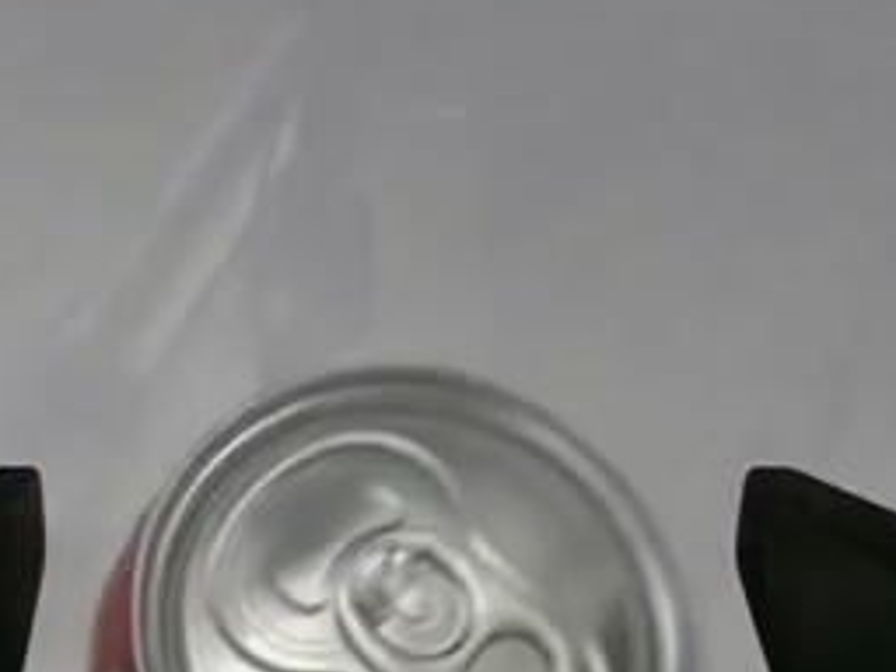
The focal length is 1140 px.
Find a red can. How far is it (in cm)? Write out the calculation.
Pixel: (400, 666)
Edge pixels: (92, 651), (694, 651)
Size in the image = 694 - 92 = 602 px
Physical size: about 5.9 cm
Depth = focal length * physical size / size in the image = 1140 * 5.9 / 602 = 11.2 cm
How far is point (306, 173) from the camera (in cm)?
31.2
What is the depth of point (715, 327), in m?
0.287
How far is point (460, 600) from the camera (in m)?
0.111
